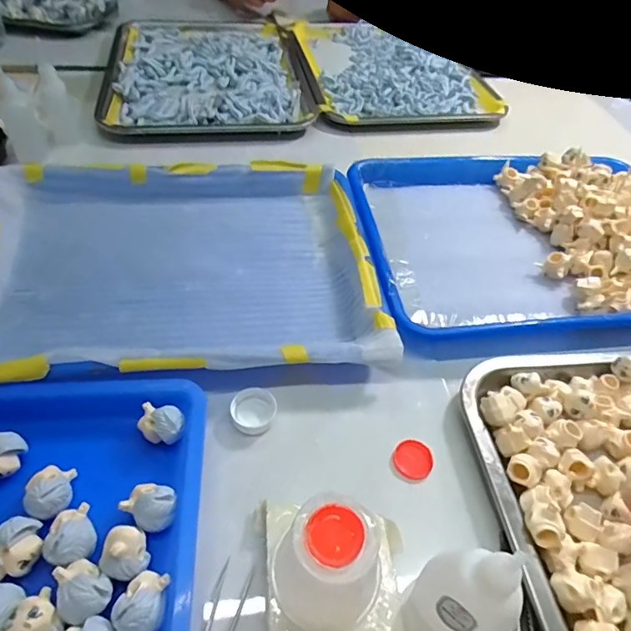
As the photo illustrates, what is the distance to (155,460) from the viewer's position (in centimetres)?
30.0

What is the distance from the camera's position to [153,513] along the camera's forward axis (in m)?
0.253

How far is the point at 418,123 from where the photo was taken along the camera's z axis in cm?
62.6

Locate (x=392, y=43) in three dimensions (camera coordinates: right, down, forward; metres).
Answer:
(0.127, -0.445, 0.770)

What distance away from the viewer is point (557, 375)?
0.357 meters

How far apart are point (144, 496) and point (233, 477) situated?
2.17 inches

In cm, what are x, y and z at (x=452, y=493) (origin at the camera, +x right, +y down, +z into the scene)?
(8.7, 11.3, 29.7)

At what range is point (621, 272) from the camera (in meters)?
0.410

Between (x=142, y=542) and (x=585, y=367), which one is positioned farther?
(x=585, y=367)

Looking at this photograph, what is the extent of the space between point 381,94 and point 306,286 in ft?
1.218

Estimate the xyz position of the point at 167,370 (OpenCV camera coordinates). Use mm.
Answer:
(-97, 36, 308)

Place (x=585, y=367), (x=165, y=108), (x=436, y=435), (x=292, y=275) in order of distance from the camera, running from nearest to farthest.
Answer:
1. (x=436, y=435)
2. (x=585, y=367)
3. (x=292, y=275)
4. (x=165, y=108)

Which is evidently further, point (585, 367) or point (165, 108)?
point (165, 108)

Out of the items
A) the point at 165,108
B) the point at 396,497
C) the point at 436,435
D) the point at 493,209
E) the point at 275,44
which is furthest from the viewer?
the point at 275,44

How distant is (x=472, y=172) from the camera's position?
529 mm

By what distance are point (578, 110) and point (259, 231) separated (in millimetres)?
536

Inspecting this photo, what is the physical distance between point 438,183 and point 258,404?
1.110 feet

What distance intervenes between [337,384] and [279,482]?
0.273 ft

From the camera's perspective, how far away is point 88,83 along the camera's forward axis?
65.8cm

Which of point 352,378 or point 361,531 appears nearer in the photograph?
point 361,531

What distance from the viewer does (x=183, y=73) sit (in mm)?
663

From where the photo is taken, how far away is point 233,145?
0.552 m

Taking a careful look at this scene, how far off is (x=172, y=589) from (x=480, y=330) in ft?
0.883
